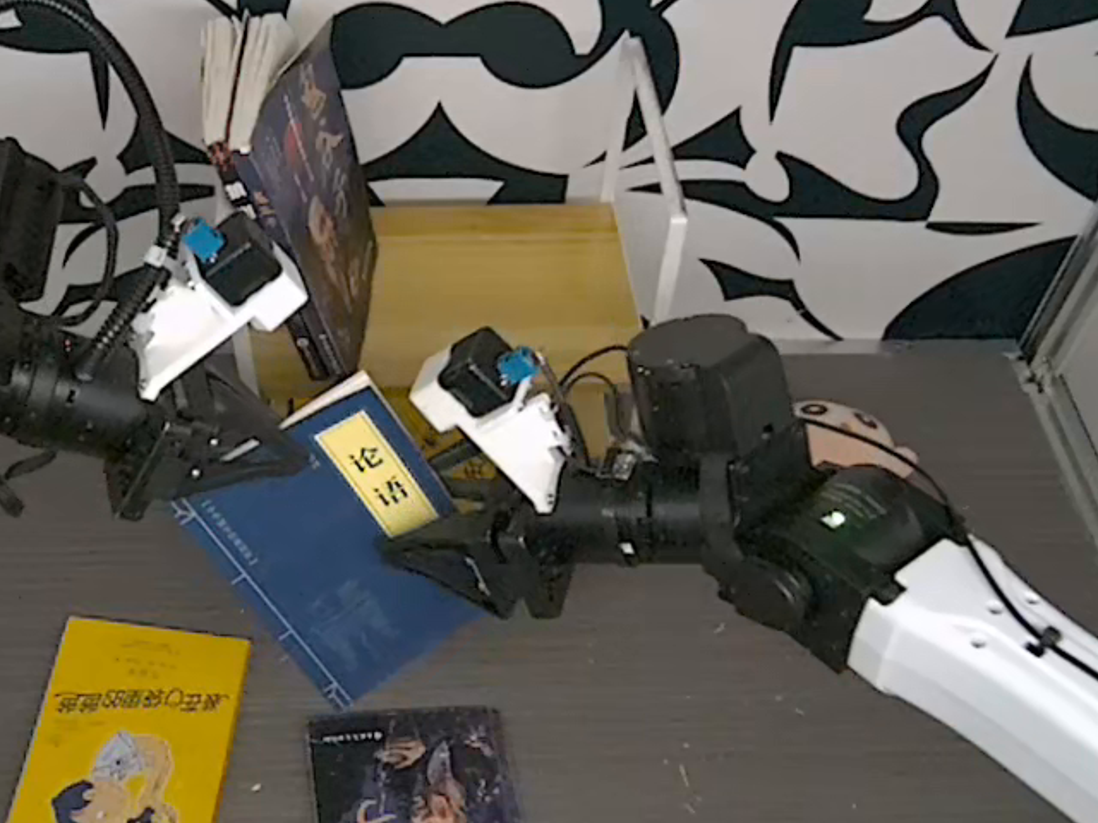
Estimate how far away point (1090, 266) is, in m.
1.184
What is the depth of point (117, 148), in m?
1.121
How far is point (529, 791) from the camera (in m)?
0.947
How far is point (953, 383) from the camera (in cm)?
123.9
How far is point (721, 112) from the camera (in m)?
1.105
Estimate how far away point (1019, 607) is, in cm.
52.5
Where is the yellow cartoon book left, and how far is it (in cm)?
(124, 777), 94.6 cm
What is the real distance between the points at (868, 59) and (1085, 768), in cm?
74.3
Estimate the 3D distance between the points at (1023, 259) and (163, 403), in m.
0.960
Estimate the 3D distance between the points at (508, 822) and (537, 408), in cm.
39.7
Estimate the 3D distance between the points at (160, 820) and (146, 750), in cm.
5.6
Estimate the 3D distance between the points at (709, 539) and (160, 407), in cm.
26.1
